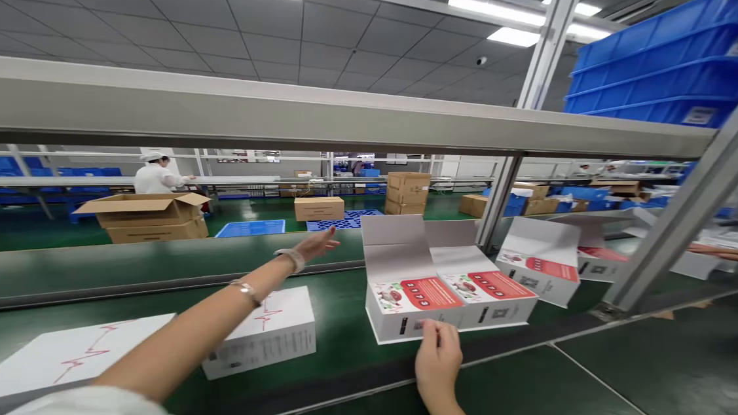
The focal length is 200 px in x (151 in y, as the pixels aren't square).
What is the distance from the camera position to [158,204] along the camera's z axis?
1579 mm

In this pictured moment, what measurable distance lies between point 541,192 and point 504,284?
468.8 centimetres

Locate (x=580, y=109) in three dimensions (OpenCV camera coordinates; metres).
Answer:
(0.448, -0.277, 0.479)

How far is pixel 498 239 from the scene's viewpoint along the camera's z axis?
2.581 ft

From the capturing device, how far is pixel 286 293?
1.232 feet

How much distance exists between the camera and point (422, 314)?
37.5cm

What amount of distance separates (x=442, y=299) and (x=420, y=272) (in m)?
0.09

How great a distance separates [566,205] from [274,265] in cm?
650.0

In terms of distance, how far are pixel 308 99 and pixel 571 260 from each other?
0.81m

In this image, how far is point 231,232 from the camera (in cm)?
137.6

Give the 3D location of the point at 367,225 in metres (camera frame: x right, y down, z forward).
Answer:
(-0.006, 0.058, 0.482)

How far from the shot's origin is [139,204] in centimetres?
154.6

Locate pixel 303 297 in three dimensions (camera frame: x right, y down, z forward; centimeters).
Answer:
(-12.3, 22.3, 36.5)

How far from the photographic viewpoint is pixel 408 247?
49.2 cm

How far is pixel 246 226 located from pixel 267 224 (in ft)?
0.50

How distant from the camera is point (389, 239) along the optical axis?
1.583 ft

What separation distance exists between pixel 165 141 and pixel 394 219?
43.2 centimetres

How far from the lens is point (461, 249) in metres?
0.58
